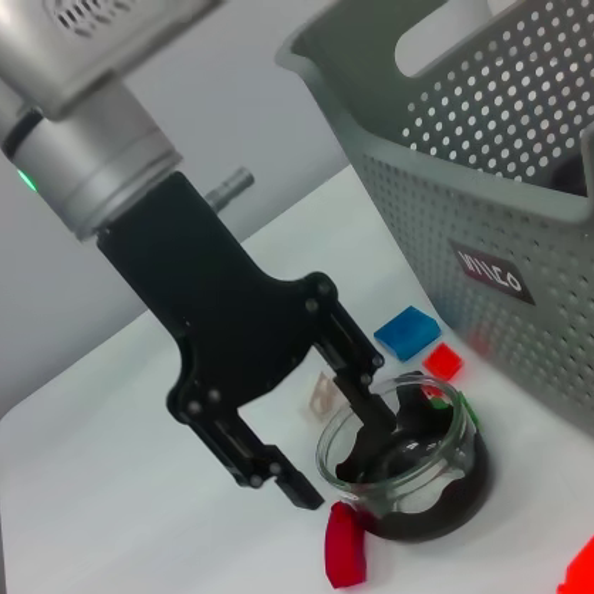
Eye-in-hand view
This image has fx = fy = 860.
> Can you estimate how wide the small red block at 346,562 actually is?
About 0.7 inches.
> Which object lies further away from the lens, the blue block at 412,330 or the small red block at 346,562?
The blue block.
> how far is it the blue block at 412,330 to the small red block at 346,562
About 6.9 inches.
